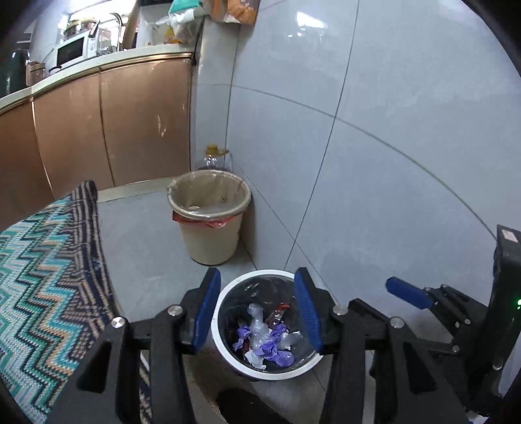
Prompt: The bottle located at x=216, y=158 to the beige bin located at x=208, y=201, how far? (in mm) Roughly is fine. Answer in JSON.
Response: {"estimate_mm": 175}

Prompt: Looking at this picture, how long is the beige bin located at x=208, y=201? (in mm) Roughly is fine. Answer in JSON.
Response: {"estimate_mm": 347}

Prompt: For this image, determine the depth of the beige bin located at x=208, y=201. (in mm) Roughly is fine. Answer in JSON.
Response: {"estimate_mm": 782}

